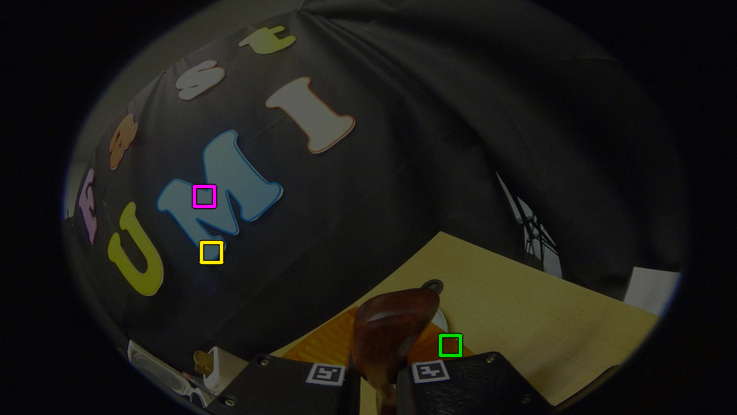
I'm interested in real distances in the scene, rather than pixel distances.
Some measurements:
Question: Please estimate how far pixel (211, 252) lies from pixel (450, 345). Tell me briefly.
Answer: Around 26.3 inches.

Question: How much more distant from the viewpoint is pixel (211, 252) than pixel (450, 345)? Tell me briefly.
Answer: Estimated 16.3 inches.

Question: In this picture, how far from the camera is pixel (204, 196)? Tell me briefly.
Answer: Depth: 19.0 inches.

